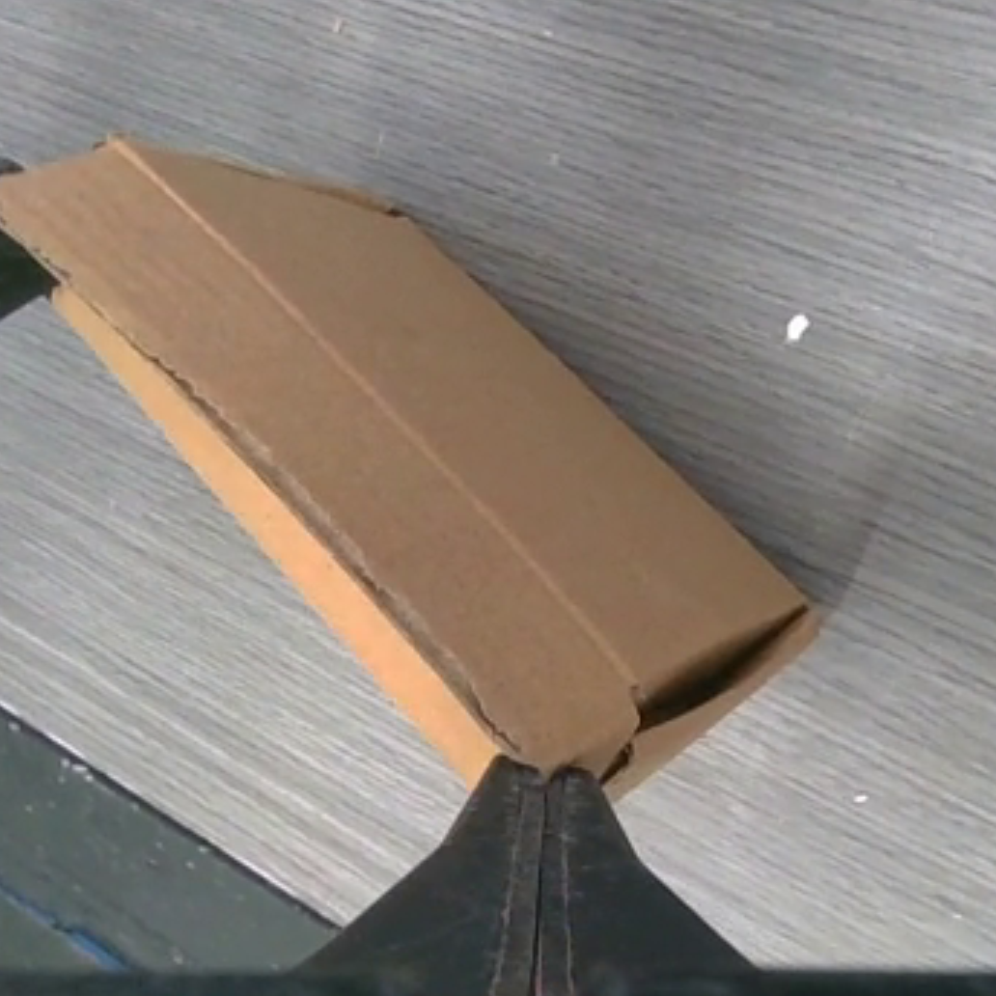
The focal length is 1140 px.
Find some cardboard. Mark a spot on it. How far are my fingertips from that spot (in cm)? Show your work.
Where the fingertips would meet: at (541, 787), depth ≈ 14.9 cm
Cardboard: at (505, 551), depth ≈ 16.4 cm
Forward = object depth - fingertip depth = 16.4 - 14.9 = 1.5 cm
Right of the fingertips ≈ -0.6 cm
Down from the fingertips ≈ -3.2 cm
Distance = √(forward² + right² + down²) = √(1.5² + (-0.6)² + (-3.2)²) = 3.6 cm
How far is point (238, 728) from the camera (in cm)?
31.0
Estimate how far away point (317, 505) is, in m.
0.156
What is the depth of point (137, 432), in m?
0.299
